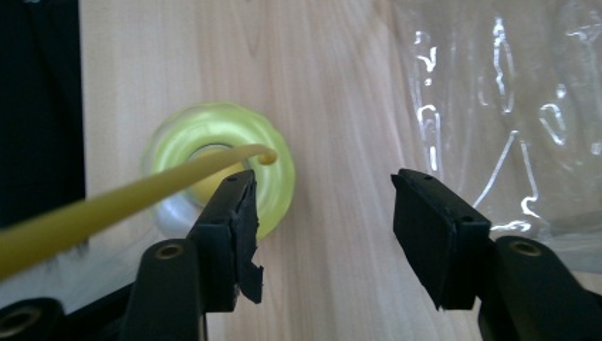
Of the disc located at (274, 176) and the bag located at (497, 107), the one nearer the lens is the disc.
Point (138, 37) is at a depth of 23.2 cm.
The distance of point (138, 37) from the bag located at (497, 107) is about 30.0 cm.
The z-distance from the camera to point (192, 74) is 23.3 cm.
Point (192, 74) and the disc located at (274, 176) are 11.8 cm apart.
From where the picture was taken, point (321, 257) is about 22.4 cm away.
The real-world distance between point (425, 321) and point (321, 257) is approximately 9.1 cm.
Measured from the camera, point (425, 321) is 22.7 cm away.
